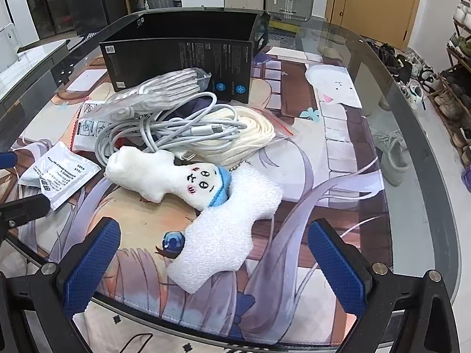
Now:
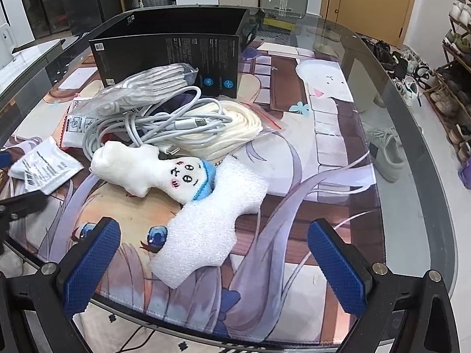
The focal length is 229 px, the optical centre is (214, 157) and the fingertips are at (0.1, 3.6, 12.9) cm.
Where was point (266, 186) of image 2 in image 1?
[281, 192]
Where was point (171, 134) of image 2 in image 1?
[187, 140]
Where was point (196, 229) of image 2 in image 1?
[213, 235]
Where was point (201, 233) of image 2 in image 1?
[219, 239]
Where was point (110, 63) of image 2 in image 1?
[121, 66]
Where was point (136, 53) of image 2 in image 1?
[147, 56]
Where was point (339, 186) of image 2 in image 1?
[349, 192]
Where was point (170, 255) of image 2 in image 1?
[188, 261]
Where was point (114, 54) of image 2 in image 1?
[124, 57]
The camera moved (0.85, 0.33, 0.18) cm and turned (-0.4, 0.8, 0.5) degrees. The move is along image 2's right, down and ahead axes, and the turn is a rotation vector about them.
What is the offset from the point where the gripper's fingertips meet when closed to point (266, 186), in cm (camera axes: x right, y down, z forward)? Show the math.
In image 1: (281, 192)
Lens distortion: small
With the camera's turn undone = (281, 192) rotated by (0.4, -0.8, -0.5) degrees = (278, 190)
Parallax in x = 278 - 266 = 12 px
Pixels from centre = 278 - 214 = 64 px
Depth = (focal length * move right - pixels from centre * move ahead) / parallax = (229 * 0.85 - 64 * 0.18) / 12 = (194.65 - 11.52) / 12 = 183.13 / 12 = 15.3 cm
Right of the camera = (x - centre x) * depth / focal length = (266 - 214) * 15.3 / 229 = 3.5 cm
Down from the camera = (y - centre y) * depth / focal length = (186 - 157) * 15.3 / 229 = 1.9 cm
From the fingertips = (right, down, depth) - fingertips = (3.5, 1.9, 15.3) - (0.1, 3.6, 12.9) = (3.4, -1.7, 2.4) cm
If I closed now, would that point be between the fingertips? no
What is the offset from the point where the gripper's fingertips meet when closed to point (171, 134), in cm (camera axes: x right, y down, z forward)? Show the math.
In image 1: (187, 140)
Lens distortion: small
With the camera's turn undone = (187, 140) rotated by (0.4, -0.8, -0.5) degrees = (184, 139)
Parallax in x = 184 - 171 = 13 px
Pixels from centre = 184 - 214 = -30 px
Depth = (focal length * move right - pixels from centre * move ahead) / parallax = (229 * 0.85 - (-30) * 0.18) / 13 = (194.65 - (-5.4)) / 13 = 200.05 / 13 = 15.4 cm
Right of the camera = (x - centre x) * depth / focal length = (171 - 214) * 15.4 / 229 = -2.9 cm
Down from the camera = (y - centre y) * depth / focal length = (134 - 157) * 15.4 / 229 = -1.5 cm
From the fingertips = (right, down, depth) - fingertips = (-2.9, -1.5, 15.4) - (0.1, 3.6, 12.9) = (-3.0, -5.1, 2.5) cm
If I closed now, would that point be between the fingertips? no
